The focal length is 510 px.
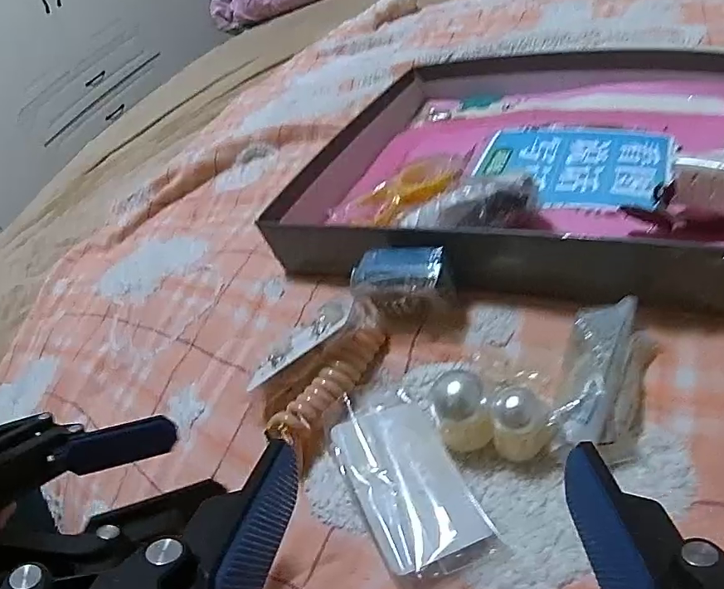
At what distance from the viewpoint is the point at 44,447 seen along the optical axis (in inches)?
7.20

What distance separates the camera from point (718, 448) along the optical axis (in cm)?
14.3

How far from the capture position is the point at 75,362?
37.8cm

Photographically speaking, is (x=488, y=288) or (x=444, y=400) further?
(x=488, y=288)

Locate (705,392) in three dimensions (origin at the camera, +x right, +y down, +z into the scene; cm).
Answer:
(13.0, 3.7, 16.0)

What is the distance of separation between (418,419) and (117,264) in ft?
1.26

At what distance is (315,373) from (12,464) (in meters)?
0.15

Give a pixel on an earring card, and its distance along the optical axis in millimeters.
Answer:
(296, 356), 234 millimeters

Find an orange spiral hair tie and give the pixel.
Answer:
(325, 397)

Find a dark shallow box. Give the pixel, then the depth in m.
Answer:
(520, 269), 0.217 m

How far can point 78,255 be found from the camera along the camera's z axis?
1.736 ft

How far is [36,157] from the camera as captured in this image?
73.91 inches

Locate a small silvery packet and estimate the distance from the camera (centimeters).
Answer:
(603, 368), 16.9 centimeters

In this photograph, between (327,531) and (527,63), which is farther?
(527,63)

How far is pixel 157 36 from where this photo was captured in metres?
2.25

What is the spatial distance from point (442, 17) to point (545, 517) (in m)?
0.71

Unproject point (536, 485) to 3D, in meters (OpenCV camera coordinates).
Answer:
(0.063, 0.071, 0.171)

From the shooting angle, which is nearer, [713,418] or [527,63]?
[713,418]

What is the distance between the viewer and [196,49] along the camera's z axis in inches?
96.43

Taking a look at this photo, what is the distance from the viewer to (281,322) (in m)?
0.29

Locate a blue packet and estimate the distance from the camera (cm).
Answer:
(404, 269), 22.9 cm

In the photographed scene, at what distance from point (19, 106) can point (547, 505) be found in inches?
95.70
